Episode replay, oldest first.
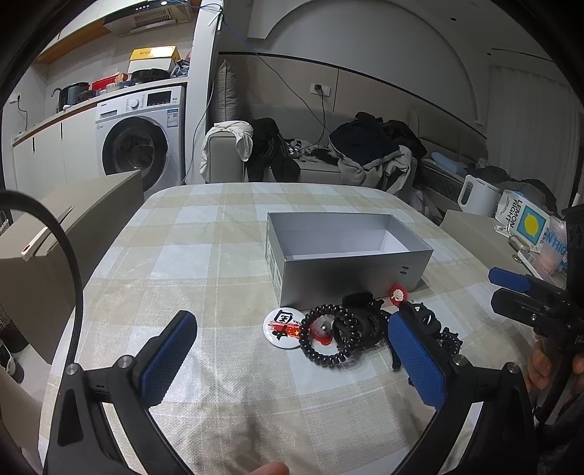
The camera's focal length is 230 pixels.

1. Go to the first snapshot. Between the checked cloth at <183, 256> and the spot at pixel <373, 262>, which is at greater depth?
The checked cloth at <183, 256>
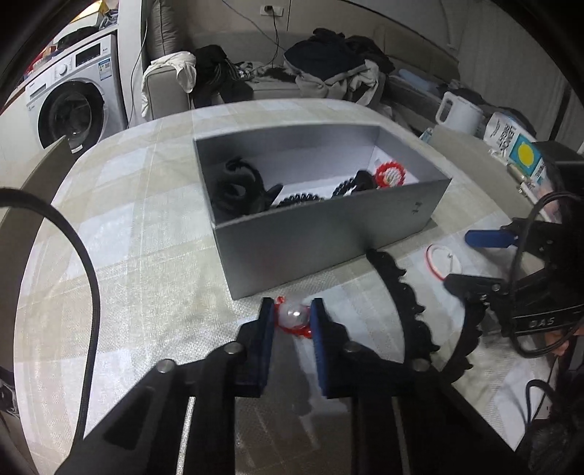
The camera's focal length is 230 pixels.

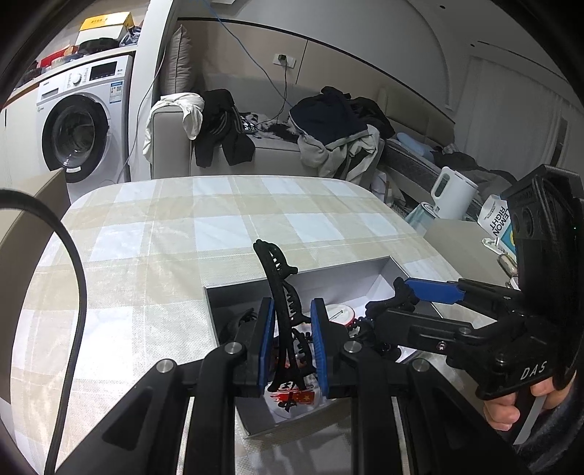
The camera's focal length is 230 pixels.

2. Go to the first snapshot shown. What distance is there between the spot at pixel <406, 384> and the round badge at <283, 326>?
12.8 cm
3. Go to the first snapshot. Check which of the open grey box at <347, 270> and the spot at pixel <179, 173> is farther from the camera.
The spot at pixel <179, 173>
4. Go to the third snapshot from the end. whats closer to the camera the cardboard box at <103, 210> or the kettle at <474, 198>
The cardboard box
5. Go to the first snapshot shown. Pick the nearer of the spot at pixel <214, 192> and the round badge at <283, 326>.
The round badge at <283, 326>
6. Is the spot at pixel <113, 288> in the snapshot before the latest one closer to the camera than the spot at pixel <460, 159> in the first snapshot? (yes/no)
Yes
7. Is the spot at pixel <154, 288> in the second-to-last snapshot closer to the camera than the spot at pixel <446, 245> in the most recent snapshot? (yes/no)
Yes
